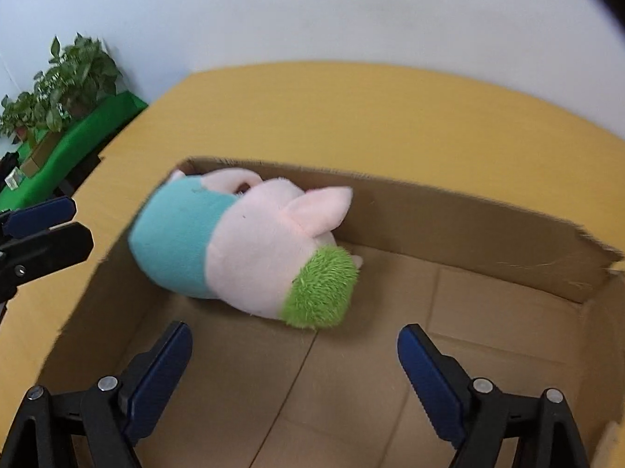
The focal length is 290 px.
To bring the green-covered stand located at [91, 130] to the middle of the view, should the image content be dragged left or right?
right
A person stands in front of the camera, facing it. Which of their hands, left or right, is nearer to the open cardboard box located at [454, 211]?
left
